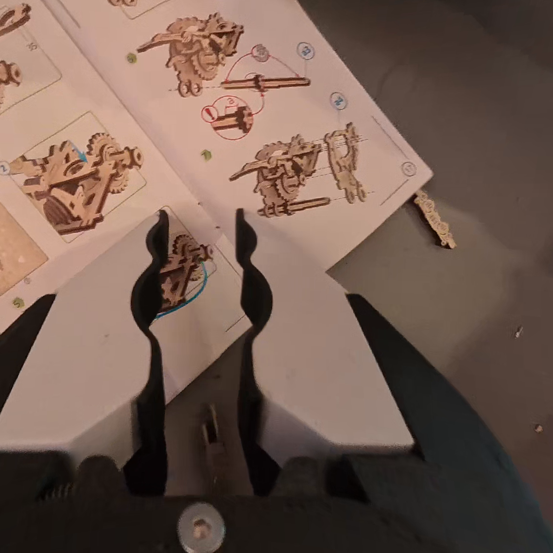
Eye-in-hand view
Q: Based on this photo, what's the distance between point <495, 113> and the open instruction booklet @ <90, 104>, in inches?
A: 7.2 in
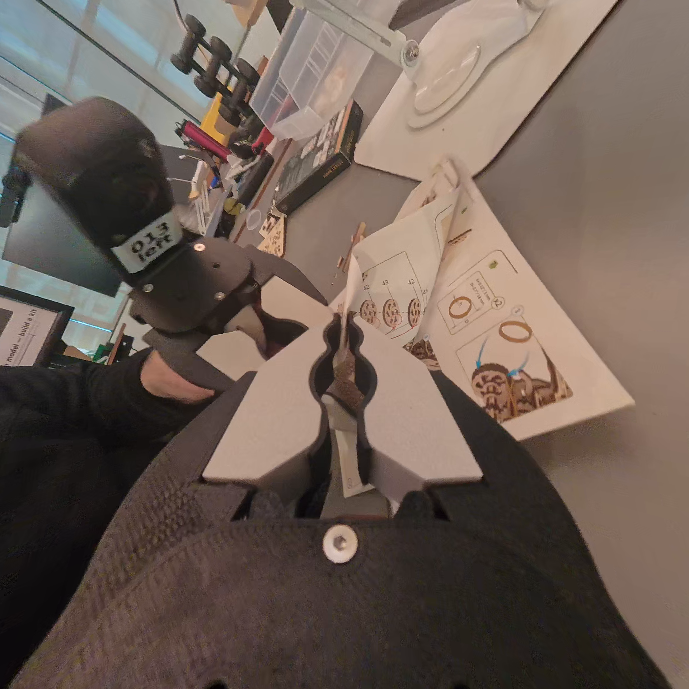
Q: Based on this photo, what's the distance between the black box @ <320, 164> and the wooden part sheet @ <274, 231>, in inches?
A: 6.1 in
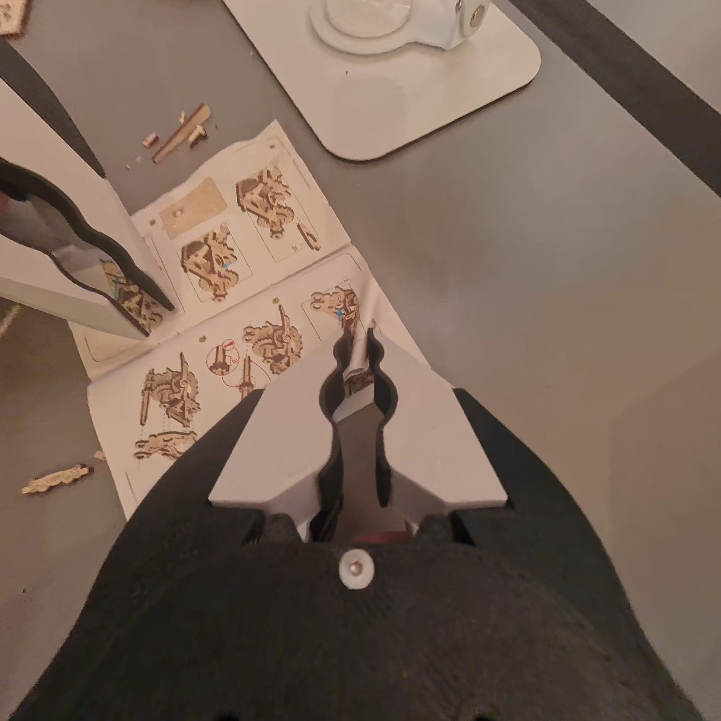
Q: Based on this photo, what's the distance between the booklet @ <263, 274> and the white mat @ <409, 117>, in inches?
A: 5.7 in
